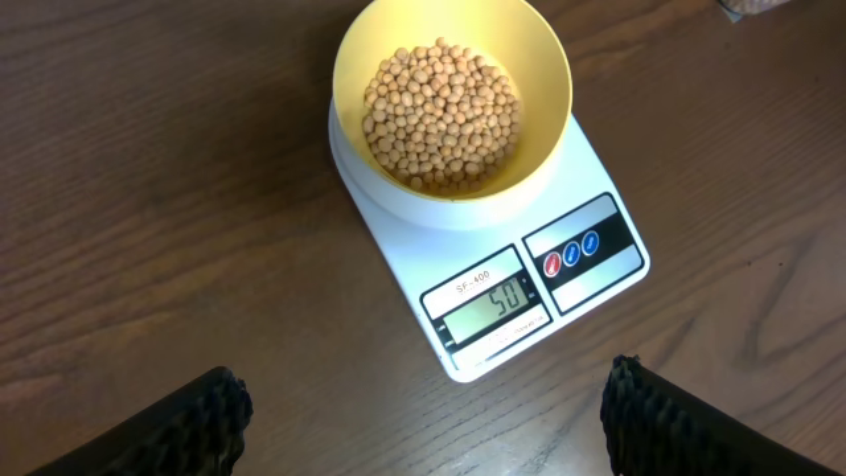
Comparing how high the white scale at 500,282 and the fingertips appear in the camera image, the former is higher.
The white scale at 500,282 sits 17.4 cm from the gripper's fingertips.
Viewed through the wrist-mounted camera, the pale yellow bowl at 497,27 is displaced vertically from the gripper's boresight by 7.4 cm up.
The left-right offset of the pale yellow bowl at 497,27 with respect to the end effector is 4.0 cm right.
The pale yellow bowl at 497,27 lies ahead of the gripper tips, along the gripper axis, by 19.4 cm.
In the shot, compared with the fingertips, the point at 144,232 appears higher.
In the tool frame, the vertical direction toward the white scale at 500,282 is down.
